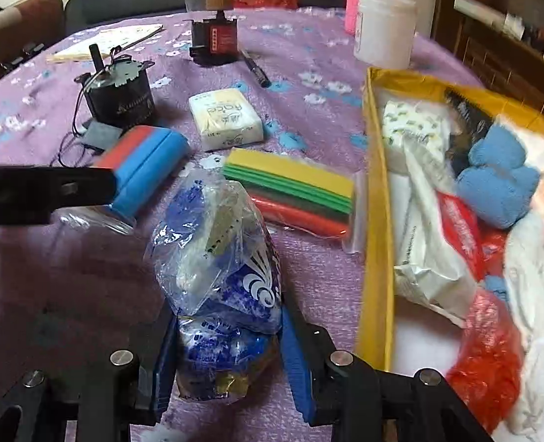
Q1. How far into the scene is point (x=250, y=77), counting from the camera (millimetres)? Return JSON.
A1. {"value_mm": 310}

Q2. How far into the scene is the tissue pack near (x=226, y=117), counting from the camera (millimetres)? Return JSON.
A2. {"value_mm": 221}

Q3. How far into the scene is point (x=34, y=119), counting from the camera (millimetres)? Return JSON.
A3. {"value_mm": 266}

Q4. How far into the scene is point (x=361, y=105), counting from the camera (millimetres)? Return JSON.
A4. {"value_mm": 283}

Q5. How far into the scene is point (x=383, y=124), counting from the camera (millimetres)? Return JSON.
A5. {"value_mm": 216}

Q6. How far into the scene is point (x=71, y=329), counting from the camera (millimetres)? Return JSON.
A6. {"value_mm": 124}

